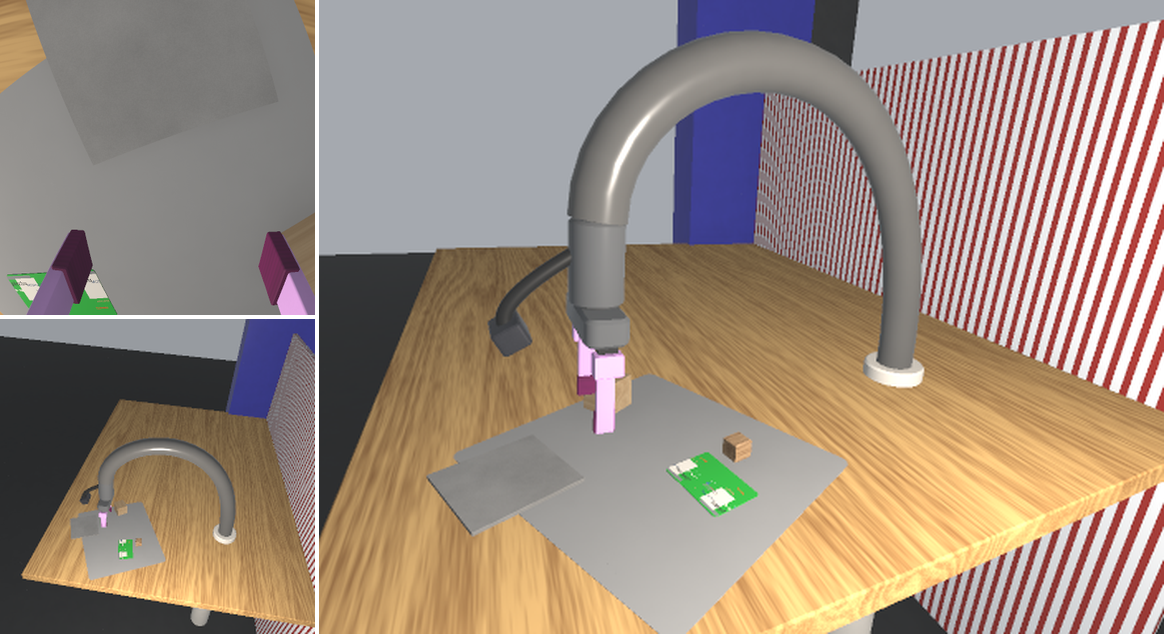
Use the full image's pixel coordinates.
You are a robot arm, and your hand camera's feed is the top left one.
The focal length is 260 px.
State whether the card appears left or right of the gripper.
Left

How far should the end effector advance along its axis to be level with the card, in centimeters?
4.4 cm

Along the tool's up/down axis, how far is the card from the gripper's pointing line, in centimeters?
Down 9.5 cm

